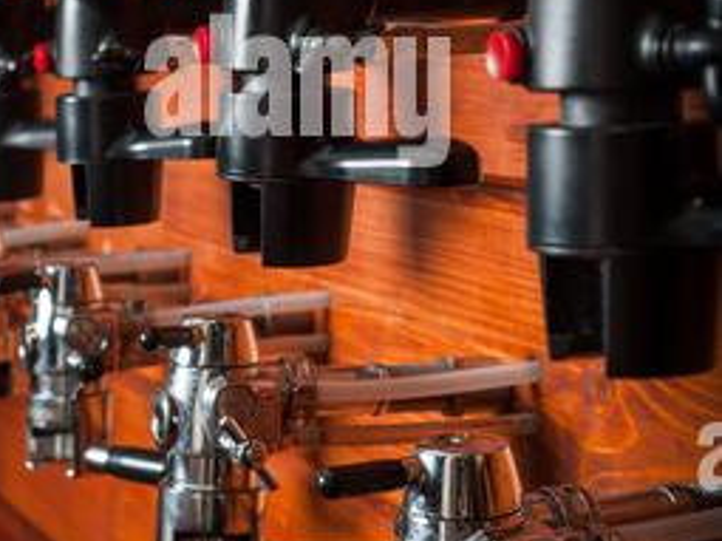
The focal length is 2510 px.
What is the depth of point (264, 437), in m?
1.056
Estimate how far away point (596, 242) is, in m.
0.761
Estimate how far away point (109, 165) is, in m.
1.140
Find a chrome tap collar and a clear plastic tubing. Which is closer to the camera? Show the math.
Chrome tap collar: pixel (471, 477), depth ≈ 90.2 cm
Clear plastic tubing: pixel (423, 383), depth ≈ 104.5 cm
Comparison: 90.2 < 104.5
Answer: chrome tap collar
